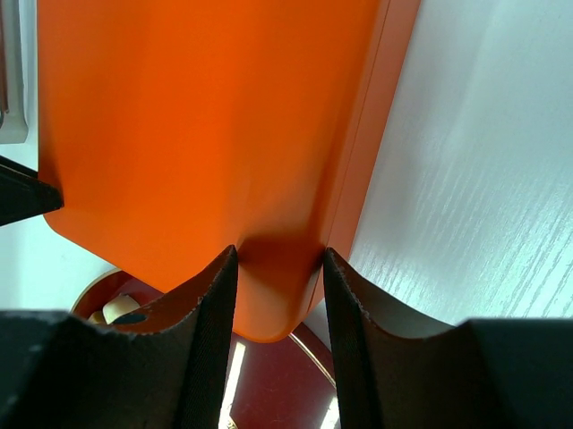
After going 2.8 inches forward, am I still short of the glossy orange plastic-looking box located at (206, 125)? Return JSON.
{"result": false}

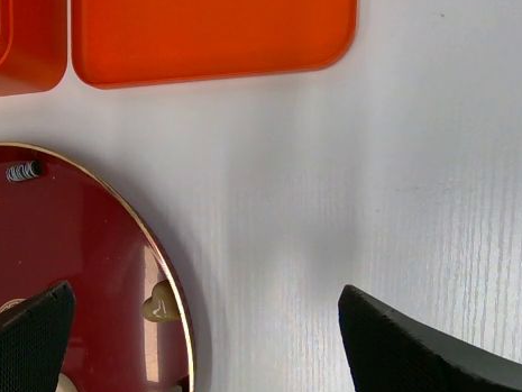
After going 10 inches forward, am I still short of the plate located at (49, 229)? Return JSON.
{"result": false}

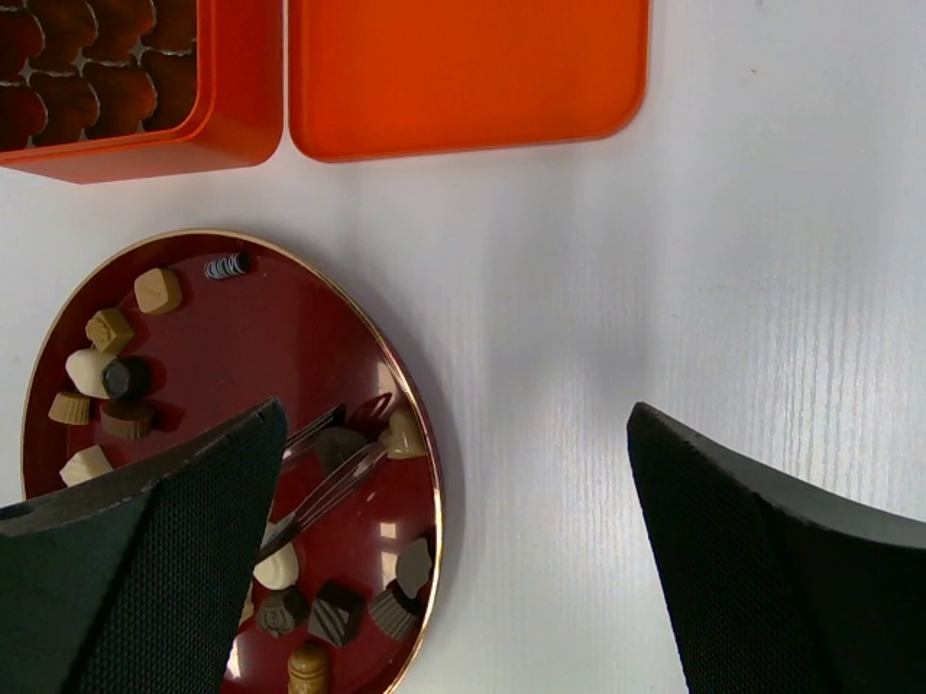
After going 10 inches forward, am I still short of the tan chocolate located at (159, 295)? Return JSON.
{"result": false}

